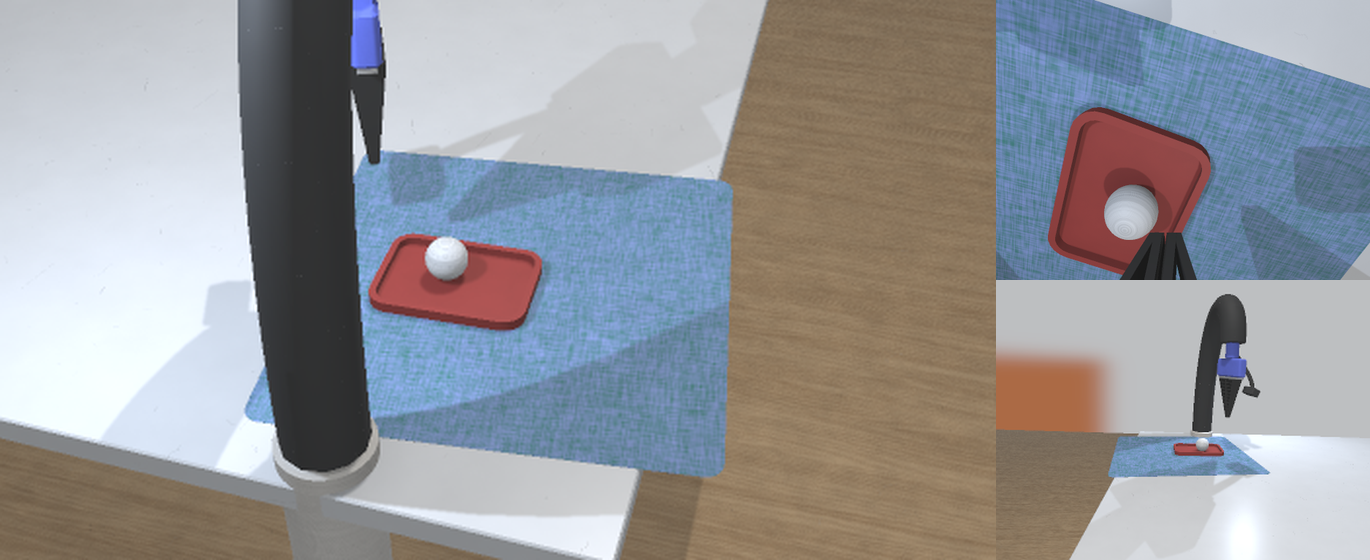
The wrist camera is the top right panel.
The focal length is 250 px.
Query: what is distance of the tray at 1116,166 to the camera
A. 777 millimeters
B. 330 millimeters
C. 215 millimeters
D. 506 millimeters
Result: C. 215 millimeters
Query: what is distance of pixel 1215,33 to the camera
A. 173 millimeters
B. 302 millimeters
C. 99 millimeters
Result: A. 173 millimeters
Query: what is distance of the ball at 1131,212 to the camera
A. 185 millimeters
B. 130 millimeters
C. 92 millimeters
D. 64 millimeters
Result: A. 185 millimeters
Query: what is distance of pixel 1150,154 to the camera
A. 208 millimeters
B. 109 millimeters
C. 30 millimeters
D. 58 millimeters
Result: A. 208 millimeters
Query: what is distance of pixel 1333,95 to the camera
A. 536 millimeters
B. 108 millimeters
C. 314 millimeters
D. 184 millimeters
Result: D. 184 millimeters
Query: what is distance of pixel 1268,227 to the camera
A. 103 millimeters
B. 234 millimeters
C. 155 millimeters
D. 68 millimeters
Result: B. 234 millimeters
